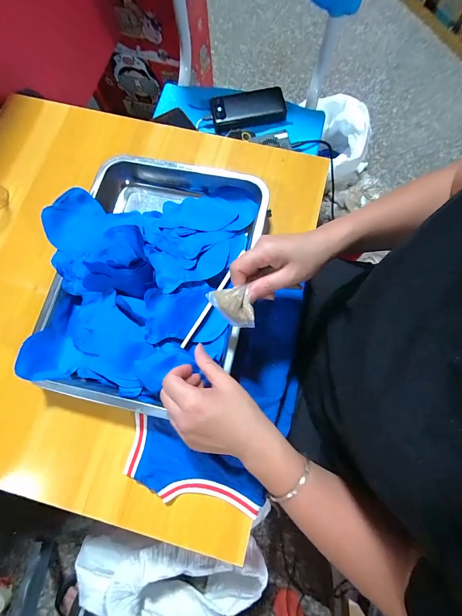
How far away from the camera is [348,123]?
97.1 cm

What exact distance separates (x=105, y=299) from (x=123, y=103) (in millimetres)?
1194

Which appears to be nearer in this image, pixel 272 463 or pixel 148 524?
pixel 272 463

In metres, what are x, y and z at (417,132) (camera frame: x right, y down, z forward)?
(1.031, -0.971, 1.499)

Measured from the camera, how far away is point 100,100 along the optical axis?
1.175 meters

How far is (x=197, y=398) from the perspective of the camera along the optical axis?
0.272 metres

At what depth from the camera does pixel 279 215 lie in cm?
47.4

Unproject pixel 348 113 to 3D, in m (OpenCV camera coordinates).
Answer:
(0.428, -0.707, 0.989)

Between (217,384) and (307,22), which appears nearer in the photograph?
(217,384)

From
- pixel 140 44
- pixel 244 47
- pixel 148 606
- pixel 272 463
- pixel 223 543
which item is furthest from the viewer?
pixel 244 47

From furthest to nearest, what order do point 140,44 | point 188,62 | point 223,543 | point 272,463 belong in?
point 140,44 > point 188,62 > point 223,543 > point 272,463

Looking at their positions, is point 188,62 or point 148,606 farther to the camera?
point 188,62

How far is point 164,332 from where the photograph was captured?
0.354m

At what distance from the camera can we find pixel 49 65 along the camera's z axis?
3.409 ft

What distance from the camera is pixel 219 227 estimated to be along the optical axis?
0.419 m

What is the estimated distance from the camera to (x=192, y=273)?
1.250 ft

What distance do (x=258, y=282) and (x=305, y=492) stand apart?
0.214 meters

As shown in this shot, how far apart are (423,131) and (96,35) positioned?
5.369 ft

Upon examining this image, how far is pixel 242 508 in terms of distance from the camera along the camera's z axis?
35.4 centimetres

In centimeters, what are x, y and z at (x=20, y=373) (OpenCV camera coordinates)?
(-26.4, 8.2, 34.9)

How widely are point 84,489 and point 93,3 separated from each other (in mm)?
1284

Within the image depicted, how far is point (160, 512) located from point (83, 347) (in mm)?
238

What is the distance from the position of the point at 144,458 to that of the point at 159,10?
1.084 meters
